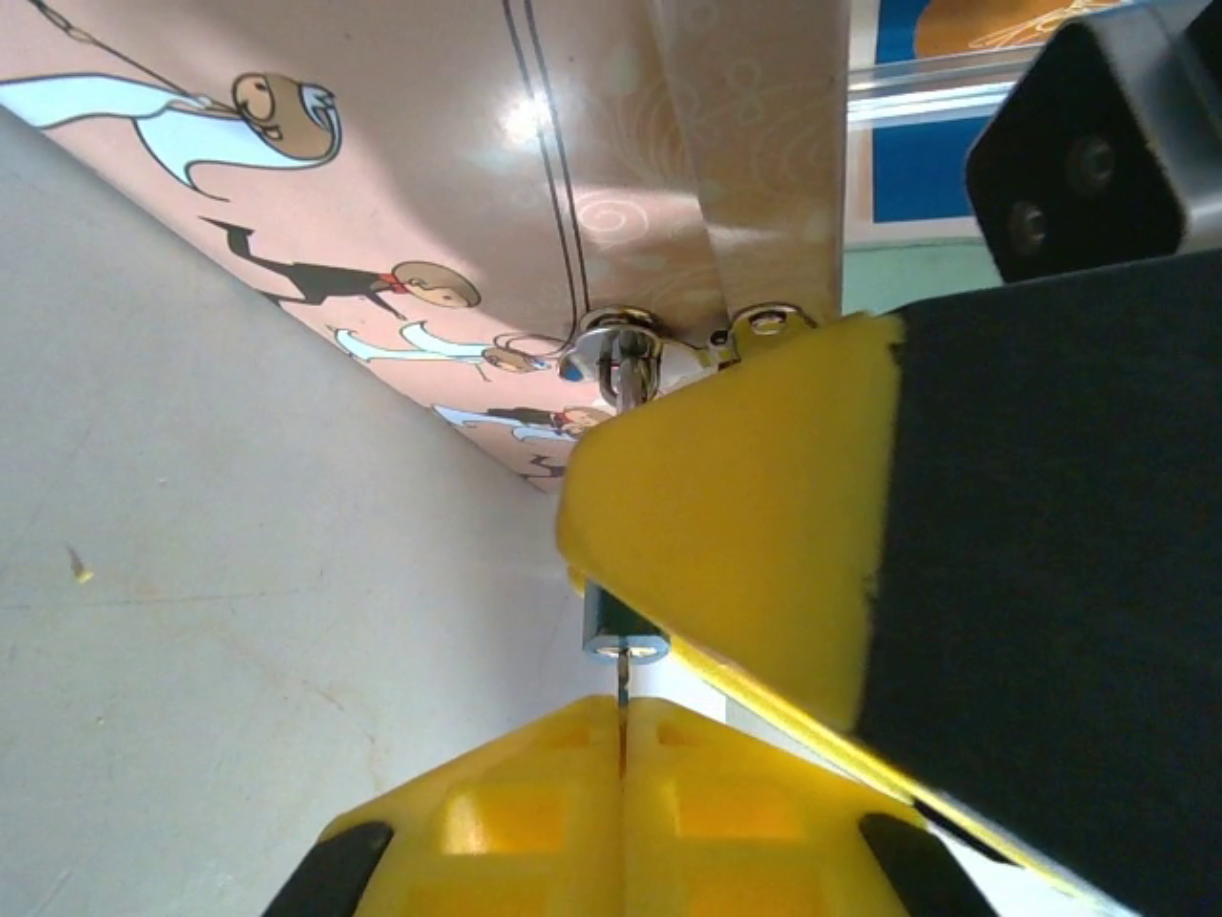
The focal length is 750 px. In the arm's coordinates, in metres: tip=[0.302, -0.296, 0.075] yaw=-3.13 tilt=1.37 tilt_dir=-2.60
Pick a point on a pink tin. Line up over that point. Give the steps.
Pink tin: pixel (384, 172)
Going straight down, the gripper lands at: (225, 710)
Gap right in the image ≈ -0.026 m, ignoring height (the point only appears right of the landing spot because of the viewpoint)
Gap up in the image ≈ 0.063 m
Image right, in the arm's axes = (cos(yaw), sin(yaw)) = (cos(-3.13), sin(-3.13)) = (-1.000, -0.012)
Image up, in the arm's axes = (-sin(yaw), cos(yaw)) = (0.012, -1.000)
Move = gap right · image right + gap up · image up = -0.026 · (-1.000, -0.012) + 0.063 · (0.012, -1.000) = (0.027, -0.063) m
New position = tip + move = (0.302, -0.296) + (0.027, -0.063) = (0.329, -0.359) m
Distance to move = √(0.027² + (-0.063)²) = 0.069 m
Lined up to begin with (within 0.02 m)? 0.069 ≥ 0.02, so no
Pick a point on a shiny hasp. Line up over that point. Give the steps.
Shiny hasp: pixel (594, 352)
Going straight down, the gripper lands at: (225, 710)
Gap right in the image ≈ 0.013 m
Gap up in the image ≈ 0.052 m
Image right, in the arm's axes = (cos(yaw), sin(yaw)) = (cos(-3.13), sin(-3.13)) = (-1.000, -0.012)
Image up, in the arm's axes = (-sin(yaw), cos(yaw)) = (0.012, -1.000)
Move = gap right · image right + gap up · image up = 0.013 · (-1.000, -0.012) + 0.052 · (0.012, -1.000) = (-0.012, -0.052) m
New position = tip + move = (0.302, -0.296) + (-0.012, -0.052) = (0.290, -0.348) m
Distance to move = √((-0.012)² + (-0.052)²) = 0.053 m
Lined up to begin with (within 0.02 m)? 0.053 ≥ 0.02, so no
